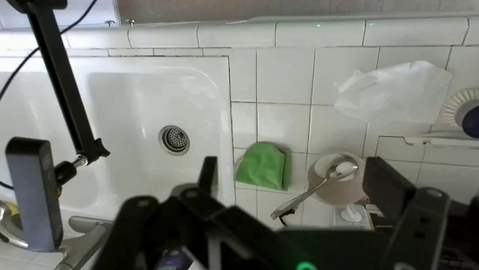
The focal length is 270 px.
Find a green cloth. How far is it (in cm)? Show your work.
Location: (263, 171)
Endpoints: (242, 160), (290, 170)
Apparent size = sqrt((290 - 242)**2 + (170 - 160)**2) = 49 px
Actual size ~ 11.1 cm
Distance from the camera = focal length * actual size / apparent size = 270 * 11.1 / 49 = 61.2 cm
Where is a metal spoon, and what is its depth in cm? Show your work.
Location: (335, 175)
Endpoints: (272, 212), (355, 161)
Apparent size = sqrt((355 - 272)**2 + (212 - 161)**2) = 97 px
Actual size ~ 20.0 cm
Distance from the camera = focal length * actual size / apparent size = 270 * 20.0 / 97 = 55.7 cm
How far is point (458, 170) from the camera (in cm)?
54.8
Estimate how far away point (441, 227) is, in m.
0.088
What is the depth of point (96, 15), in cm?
61.1
